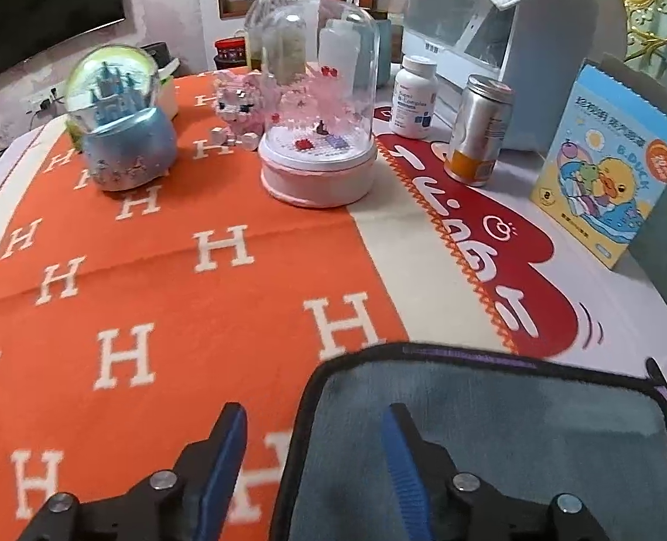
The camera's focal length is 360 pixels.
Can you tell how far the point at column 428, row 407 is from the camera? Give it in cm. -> around 18.6 cm
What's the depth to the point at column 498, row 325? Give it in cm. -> around 24.0 cm
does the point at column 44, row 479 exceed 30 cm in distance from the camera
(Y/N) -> N
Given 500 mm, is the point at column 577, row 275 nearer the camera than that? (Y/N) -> Y
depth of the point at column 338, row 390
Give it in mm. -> around 182 mm
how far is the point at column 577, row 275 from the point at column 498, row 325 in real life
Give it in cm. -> around 12.9 cm
